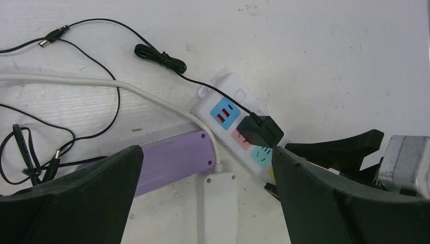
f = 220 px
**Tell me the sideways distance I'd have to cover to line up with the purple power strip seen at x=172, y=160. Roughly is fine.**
left 4 centimetres

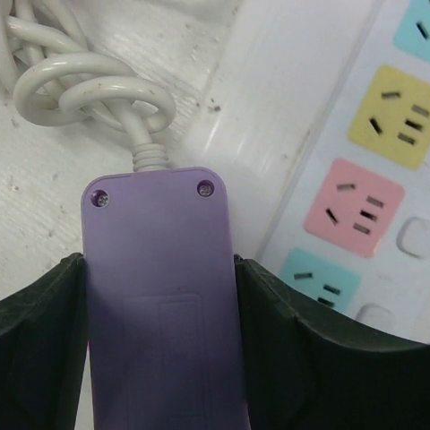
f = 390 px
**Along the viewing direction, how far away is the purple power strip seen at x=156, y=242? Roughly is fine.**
13 centimetres

